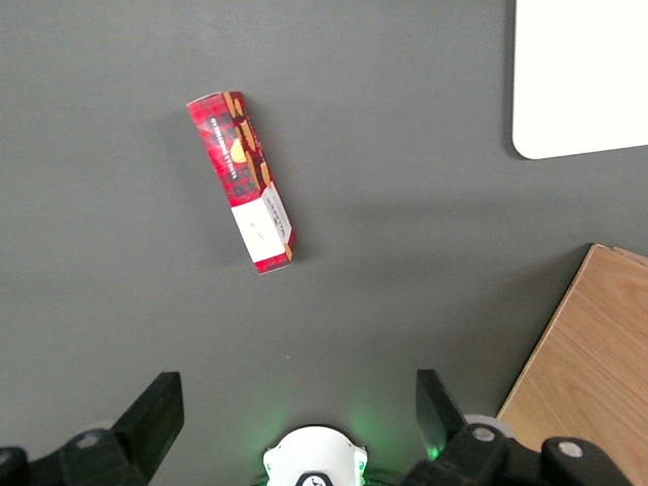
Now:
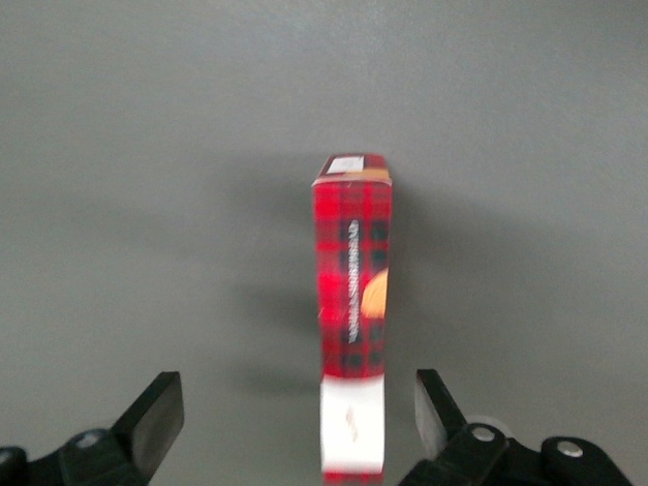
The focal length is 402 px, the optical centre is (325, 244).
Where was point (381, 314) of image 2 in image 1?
[244, 159]
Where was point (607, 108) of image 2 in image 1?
[347, 23]
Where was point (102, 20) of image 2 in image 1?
[66, 66]
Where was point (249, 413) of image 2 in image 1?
[227, 279]
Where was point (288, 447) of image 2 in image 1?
[259, 296]
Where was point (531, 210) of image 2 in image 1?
[334, 94]
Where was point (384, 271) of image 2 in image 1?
[237, 137]
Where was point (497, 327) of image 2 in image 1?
[347, 172]
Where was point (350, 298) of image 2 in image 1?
[225, 156]
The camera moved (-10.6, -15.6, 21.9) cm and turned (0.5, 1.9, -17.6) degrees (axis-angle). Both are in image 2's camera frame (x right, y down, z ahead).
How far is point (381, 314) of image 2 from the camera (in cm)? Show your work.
Same point in image 1: (244, 159)
Lens distortion: small
With the camera's turn undone = (244, 159) rotated by (-0.5, -1.9, 17.6) degrees = (260, 139)
Shift in y = 139 - 314 = -175 px
Pixels from centre = 139 - 244 = -105 px
Depth = (focal length * move down - pixels from centre * move ahead) / shift = (402 * (-15.6) - (-105) * 21.9) / (-175) = (-6271.2 - (-2299.5)) / (-175) = -3971.7 / (-175) = 22.7 cm
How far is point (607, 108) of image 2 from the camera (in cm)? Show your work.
Same point in image 1: (347, 23)
Lens distortion: small
With the camera's turn undone = (347, 23) rotated by (-0.5, -1.9, 17.6) degrees = (398, 43)
Shift in x = 398 - 607 = -209 px
Pixels from centre = 398 - 325 = 73 px
Depth = (focal length * move right - pixels from centre * move ahead) / shift = (402 * (-10.6) - 73 * 21.9) / (-209) = (-4261.2 - 1598.7) / (-209) = -5859.9 / (-209) = 28.0 cm
